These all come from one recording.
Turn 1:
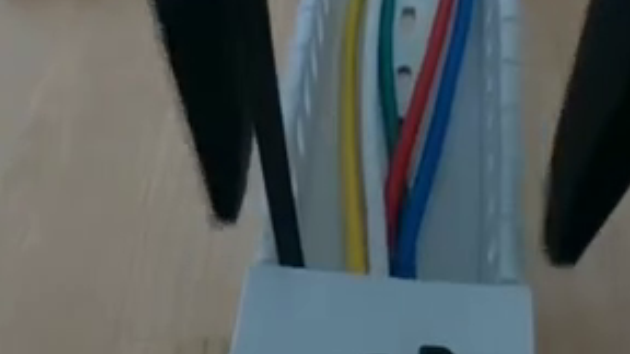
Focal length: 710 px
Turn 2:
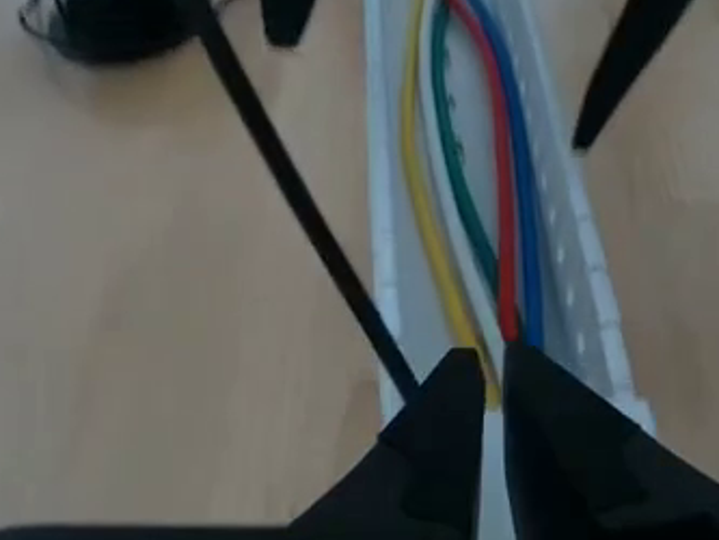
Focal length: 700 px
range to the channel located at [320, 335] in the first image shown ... 116 millimeters
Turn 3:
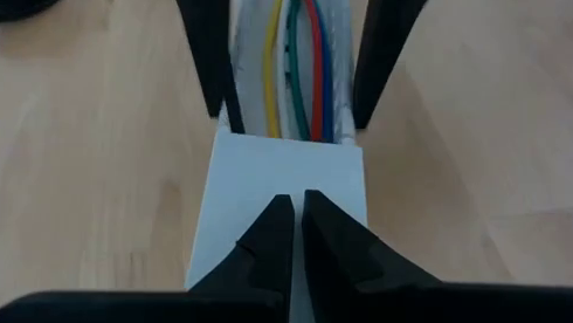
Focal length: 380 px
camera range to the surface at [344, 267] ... 67 millimeters
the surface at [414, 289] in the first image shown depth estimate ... 121 millimeters
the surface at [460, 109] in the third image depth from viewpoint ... 200 millimeters
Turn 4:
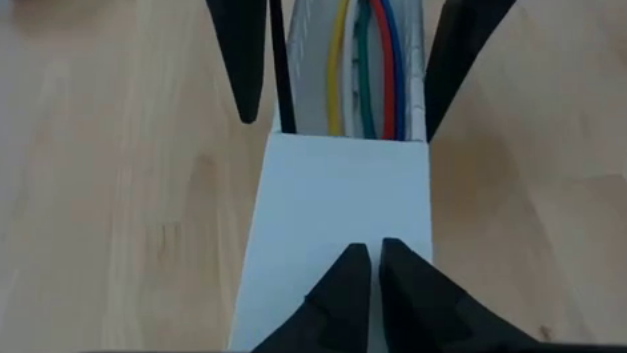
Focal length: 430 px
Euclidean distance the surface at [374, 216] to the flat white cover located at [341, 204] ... 10 millimeters
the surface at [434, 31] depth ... 225 millimeters
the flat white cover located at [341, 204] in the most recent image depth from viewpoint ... 121 millimeters
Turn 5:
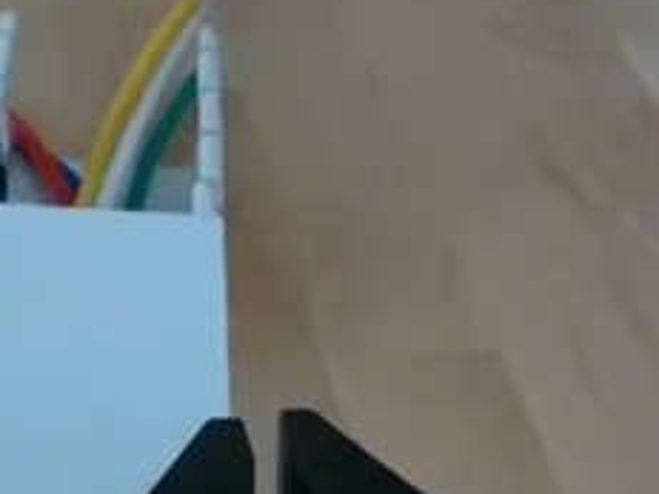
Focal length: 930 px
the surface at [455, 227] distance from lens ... 252 millimeters
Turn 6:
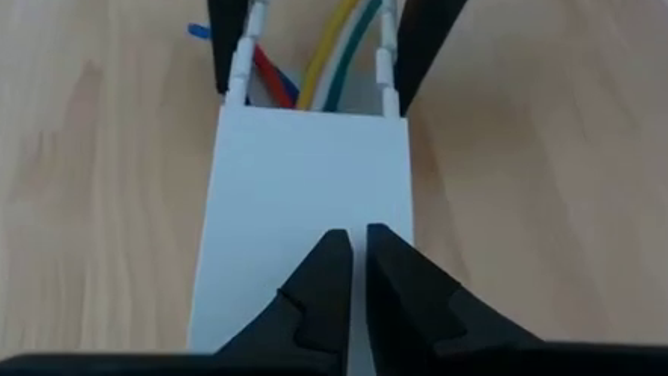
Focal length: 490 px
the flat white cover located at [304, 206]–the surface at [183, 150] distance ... 89 millimeters
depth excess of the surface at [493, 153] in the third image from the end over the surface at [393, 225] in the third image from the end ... 68 millimeters
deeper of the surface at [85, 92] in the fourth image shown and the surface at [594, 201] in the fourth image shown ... the surface at [85, 92] in the fourth image shown
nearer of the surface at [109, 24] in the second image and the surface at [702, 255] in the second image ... the surface at [702, 255] in the second image
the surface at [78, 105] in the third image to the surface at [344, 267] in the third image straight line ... 177 millimeters
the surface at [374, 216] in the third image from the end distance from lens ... 118 millimeters
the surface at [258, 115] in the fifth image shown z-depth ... 264 millimeters
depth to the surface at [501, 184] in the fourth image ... 177 millimeters
